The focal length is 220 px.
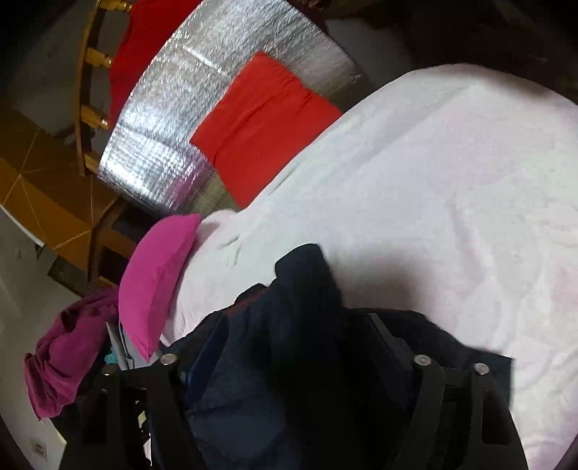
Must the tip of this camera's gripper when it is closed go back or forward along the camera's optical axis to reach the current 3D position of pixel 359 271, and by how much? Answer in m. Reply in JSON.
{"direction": "forward", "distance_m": 0.072}

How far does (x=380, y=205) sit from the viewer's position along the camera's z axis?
21.8 centimetres

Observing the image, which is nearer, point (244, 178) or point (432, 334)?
point (432, 334)

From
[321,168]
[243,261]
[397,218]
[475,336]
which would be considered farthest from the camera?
[243,261]

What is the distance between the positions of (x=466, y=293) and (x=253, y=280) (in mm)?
305

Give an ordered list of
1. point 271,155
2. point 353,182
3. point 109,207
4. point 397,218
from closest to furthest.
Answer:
point 397,218
point 353,182
point 271,155
point 109,207

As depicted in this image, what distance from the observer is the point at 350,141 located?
32.6cm

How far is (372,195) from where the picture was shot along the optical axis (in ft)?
0.766

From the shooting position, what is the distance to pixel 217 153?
62.8 centimetres

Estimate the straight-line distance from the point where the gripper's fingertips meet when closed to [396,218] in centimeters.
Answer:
13.7

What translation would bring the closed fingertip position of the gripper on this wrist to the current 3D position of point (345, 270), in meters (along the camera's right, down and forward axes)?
(0.051, -0.020, 0.088)

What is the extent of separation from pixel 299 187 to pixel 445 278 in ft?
0.970

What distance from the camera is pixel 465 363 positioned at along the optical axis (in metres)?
0.094

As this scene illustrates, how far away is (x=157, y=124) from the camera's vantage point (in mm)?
602

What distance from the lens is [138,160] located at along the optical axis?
0.679 metres

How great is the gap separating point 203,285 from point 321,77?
719 millimetres

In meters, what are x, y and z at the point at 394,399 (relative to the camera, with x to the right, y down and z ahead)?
(0.036, 0.051, 0.061)

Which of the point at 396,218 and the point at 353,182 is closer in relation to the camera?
the point at 396,218

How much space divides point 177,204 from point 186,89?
1.602ft

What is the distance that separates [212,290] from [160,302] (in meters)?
0.152

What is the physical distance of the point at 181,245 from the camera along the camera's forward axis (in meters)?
0.471

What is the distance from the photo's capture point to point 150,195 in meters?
0.800

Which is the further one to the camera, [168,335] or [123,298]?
[168,335]

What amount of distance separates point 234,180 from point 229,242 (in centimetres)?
20.7

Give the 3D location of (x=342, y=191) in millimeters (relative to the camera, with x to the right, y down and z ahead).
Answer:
(65, -82, 279)

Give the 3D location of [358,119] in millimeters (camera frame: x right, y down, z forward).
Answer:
(120, -247, 345)

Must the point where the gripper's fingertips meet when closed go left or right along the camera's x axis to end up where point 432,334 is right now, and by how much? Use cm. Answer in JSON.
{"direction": "right", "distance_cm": 8.8}
